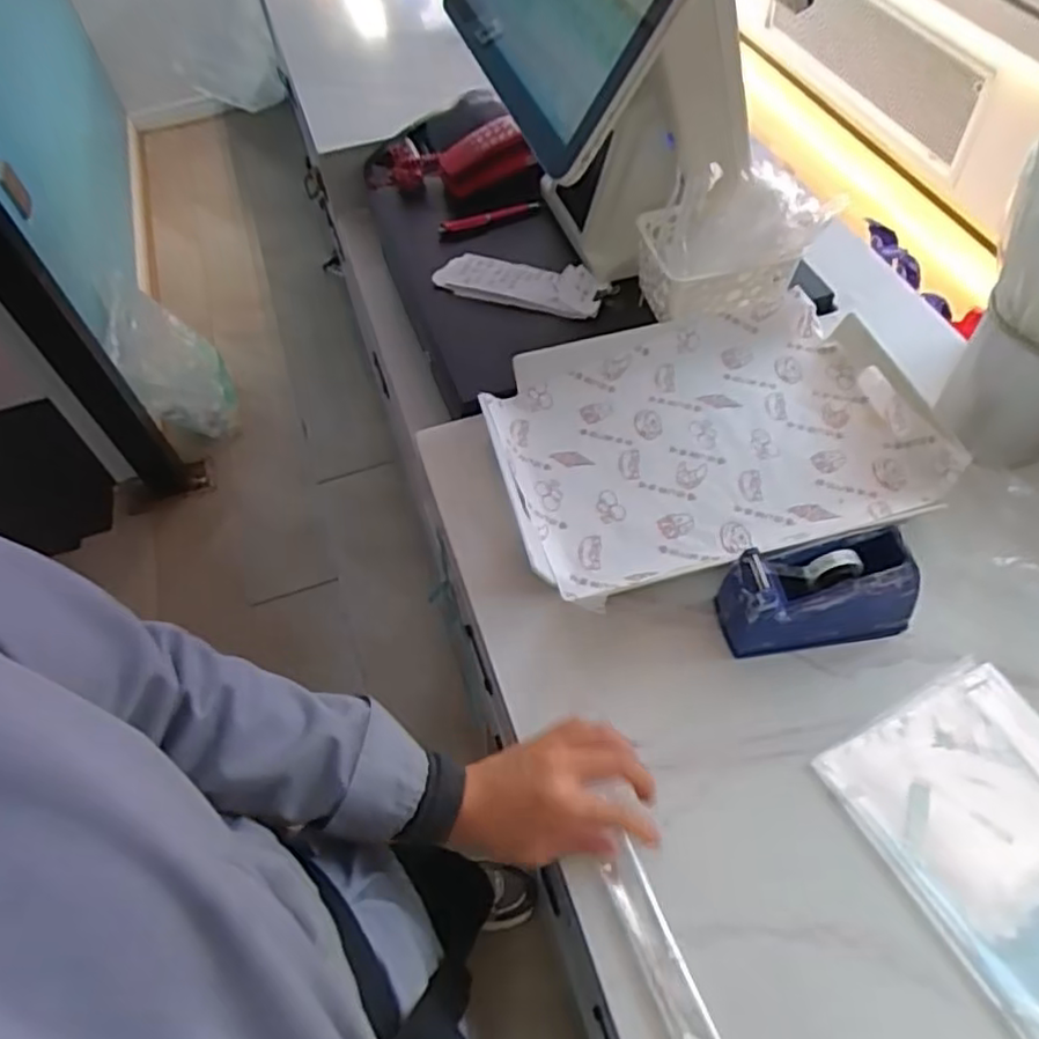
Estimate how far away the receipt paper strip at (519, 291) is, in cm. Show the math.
Endpoints: (431, 278), (604, 294)
True span ≈ 19.1 cm
Span in the image = sqrt((604 - 431)^2 + (294 - 278)^2) = 174 px
Focal length ≈ 730 px
Depth = focal length * true span / span in the image = 730 * 19.1 / 174 = 80.1 cm
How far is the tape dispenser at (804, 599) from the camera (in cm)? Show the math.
Endpoints: (715, 612), (920, 577)
True span ≈ 15.8 cm
Span in the image = sqrt((920 - 715)^2 + (612 - 577)^2) = 208 px
Depth = focal length * true span / span in the image = 730 * 15.8 / 208 = 55.5 cm
